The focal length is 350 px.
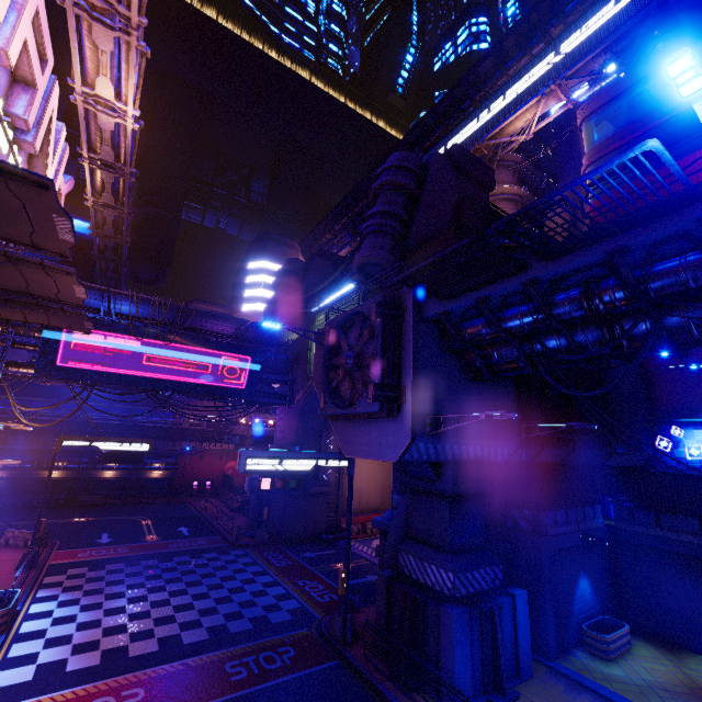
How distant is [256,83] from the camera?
224ft

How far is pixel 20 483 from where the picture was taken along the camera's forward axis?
3738 centimetres

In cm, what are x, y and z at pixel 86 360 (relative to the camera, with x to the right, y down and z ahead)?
(-1761, 62, 2333)

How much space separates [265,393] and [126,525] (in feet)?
53.9

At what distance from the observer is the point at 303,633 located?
14859 millimetres

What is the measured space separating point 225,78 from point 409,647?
281 feet

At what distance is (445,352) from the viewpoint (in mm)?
12797

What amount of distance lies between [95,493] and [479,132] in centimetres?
5868

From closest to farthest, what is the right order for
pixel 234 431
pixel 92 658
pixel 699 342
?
pixel 699 342, pixel 92 658, pixel 234 431

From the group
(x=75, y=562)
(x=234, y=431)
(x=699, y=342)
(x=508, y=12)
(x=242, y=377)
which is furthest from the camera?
(x=508, y=12)

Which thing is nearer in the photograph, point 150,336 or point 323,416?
point 323,416

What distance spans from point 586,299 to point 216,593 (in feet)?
69.1

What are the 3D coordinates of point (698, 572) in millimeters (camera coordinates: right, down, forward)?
(14550, 9263, 14711)

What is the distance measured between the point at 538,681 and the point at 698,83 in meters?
17.0

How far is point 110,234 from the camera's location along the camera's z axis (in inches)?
1170

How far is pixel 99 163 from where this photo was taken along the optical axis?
889 inches

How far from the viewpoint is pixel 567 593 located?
14.7 meters

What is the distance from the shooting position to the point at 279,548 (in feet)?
85.5

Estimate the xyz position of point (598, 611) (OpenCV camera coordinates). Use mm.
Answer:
(11077, 11666, 15719)

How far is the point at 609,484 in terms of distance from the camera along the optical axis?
74.5ft

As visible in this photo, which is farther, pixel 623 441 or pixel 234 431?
pixel 234 431

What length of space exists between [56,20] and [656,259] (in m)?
89.2

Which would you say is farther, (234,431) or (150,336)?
(234,431)
